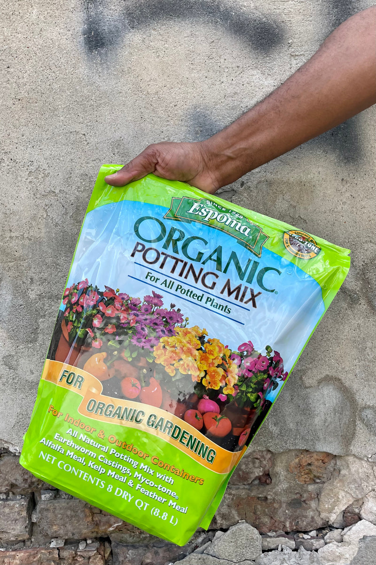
(1) How wide does the bag of potting mix at (172, 348) measure? (Unit: inches)
Solution: about 10.8 inches
(2) What's the real length of the bag of potting mix at (172, 348), longest dimension? (Unit: inches)
Solution: about 15.4 inches
(3) Camera distance of the bag of potting mix at (172, 348)? (Unit: inches)
Solution: about 21.6 inches
